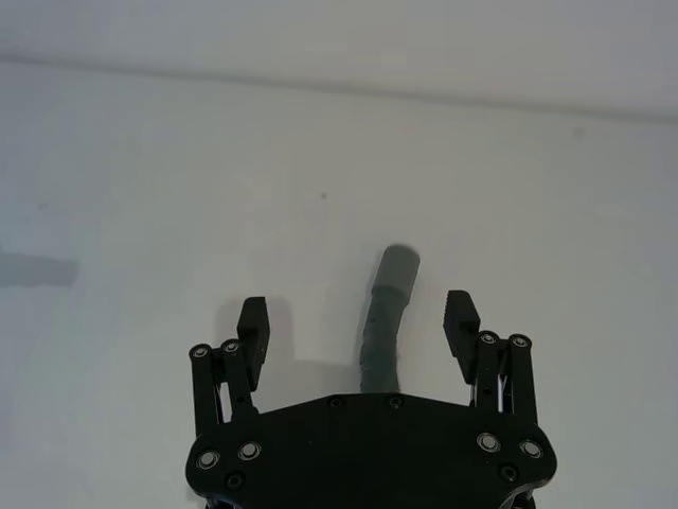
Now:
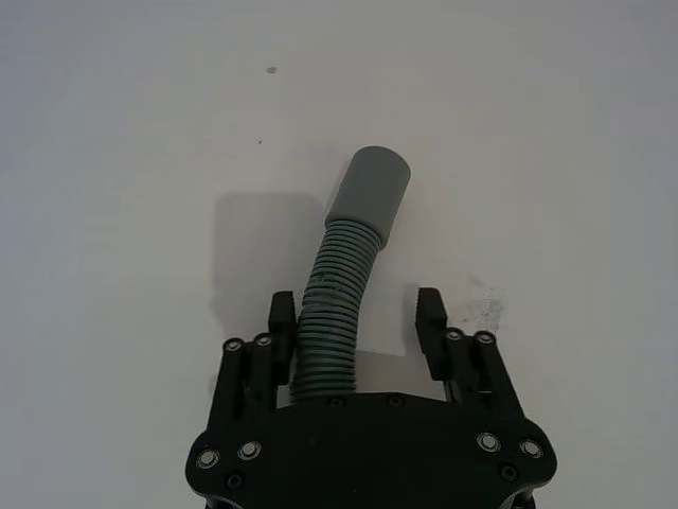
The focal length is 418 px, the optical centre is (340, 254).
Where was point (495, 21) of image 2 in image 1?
[465, 176]
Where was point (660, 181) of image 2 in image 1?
[570, 270]
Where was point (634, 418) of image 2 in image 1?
[562, 407]
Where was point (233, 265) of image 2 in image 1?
[324, 329]
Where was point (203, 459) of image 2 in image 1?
on the gripper
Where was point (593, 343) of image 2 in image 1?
[536, 366]
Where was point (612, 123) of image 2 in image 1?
[540, 236]
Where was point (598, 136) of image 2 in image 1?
[532, 244]
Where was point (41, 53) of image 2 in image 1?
[195, 207]
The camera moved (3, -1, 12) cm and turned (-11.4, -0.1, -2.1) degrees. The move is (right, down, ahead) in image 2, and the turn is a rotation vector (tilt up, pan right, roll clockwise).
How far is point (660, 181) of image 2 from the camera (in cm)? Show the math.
Same point in image 1: (570, 270)
Lens distortion: small
With the camera's turn undone = (570, 270) rotated by (11.4, 0.1, 2.1) degrees = (574, 195)
Shift in x = 574 - 660 = -86 px
Pixels from centre = 574 - 340 = 234 px
Depth = (focal length * move right - pixels from centre * move ahead) / shift = (418 * 3 - 234 * 12) / (-86) = (1254 - 2808) / (-86) = -1554 / (-86) = 18.1 cm
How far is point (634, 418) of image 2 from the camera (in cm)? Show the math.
Same point in image 1: (562, 407)
Lens distortion: small
With the camera's turn undone = (562, 407) rotated by (11.4, 0.1, 2.1) degrees = (547, 326)
Shift in y = 326 - 418 = -92 px
Pixels from centre = 326 - 254 = 72 px
Depth = (focal length * move down - pixels from centre * move ahead) / shift = (418 * (-1) - 72 * 12) / (-92) = (-418 - 864) / (-92) = -1282 / (-92) = 13.9 cm
